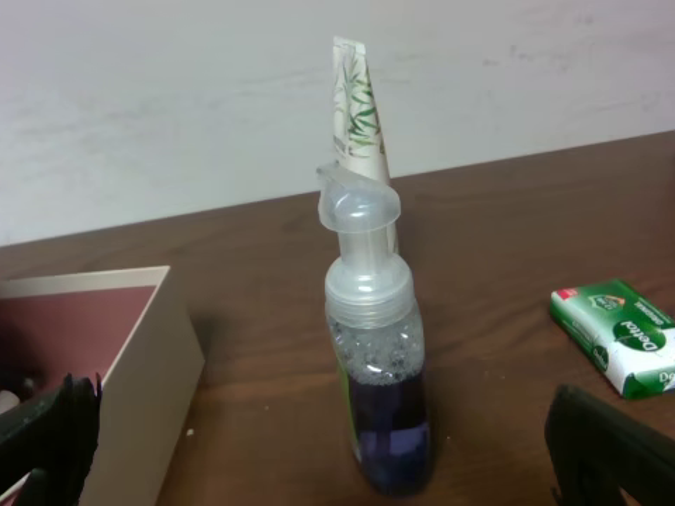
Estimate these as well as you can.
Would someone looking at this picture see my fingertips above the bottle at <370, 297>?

no

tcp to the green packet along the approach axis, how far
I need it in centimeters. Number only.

14.9

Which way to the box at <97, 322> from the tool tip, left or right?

left

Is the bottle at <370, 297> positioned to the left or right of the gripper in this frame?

right

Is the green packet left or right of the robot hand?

right

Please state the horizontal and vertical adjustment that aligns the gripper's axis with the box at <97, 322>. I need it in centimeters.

left: 17.5 / down: 12.6

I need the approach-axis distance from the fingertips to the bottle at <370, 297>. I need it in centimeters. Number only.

9.5

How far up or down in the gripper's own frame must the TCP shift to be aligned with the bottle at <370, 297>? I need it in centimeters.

down: 2.7

